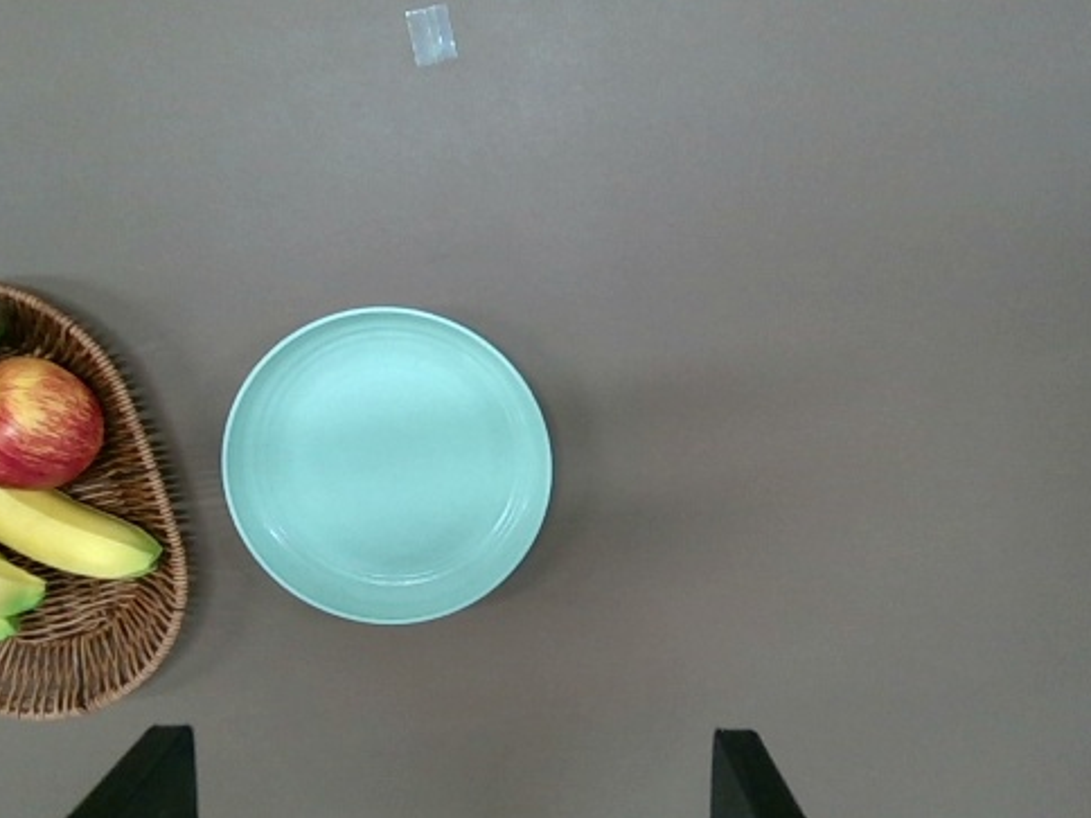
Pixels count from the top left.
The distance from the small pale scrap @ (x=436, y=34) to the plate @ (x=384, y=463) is 25.5 centimetres.
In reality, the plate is 20.0 centimetres wide.
